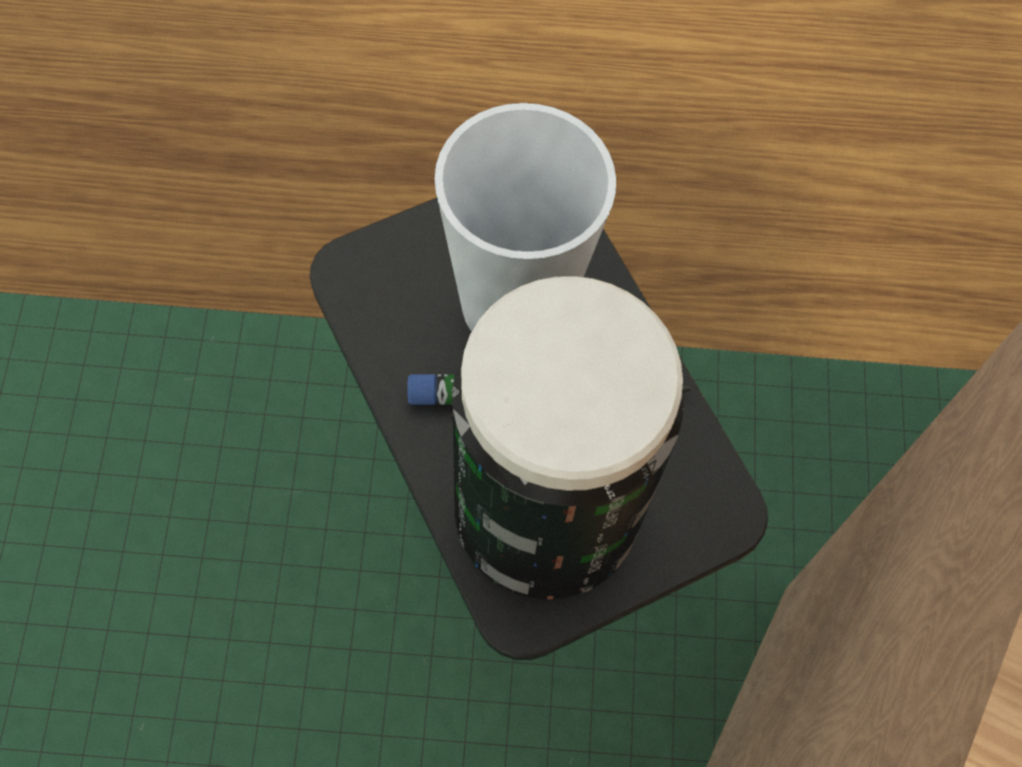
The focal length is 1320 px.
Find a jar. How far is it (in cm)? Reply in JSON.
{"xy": [561, 433], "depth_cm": 43.5}
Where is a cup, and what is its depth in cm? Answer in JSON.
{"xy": [521, 200], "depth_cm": 59.0}
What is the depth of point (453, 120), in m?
1.64
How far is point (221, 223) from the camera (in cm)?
156.8
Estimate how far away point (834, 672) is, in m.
0.46
